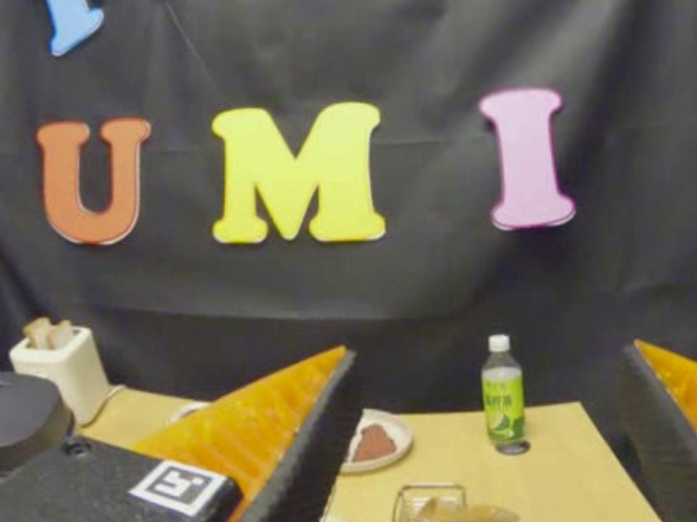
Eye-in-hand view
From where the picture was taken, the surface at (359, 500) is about 0.68 meters away.
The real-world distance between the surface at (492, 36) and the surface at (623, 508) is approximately 0.97 meters.
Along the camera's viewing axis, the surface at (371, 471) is 0.76 meters out.
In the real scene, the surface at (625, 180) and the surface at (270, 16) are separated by 0.84 meters, point to point.
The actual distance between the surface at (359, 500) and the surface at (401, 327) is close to 0.45 meters.
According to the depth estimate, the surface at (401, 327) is 1.04 meters from the camera.
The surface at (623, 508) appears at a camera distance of 0.54 meters.
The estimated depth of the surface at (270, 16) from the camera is 1.00 meters.
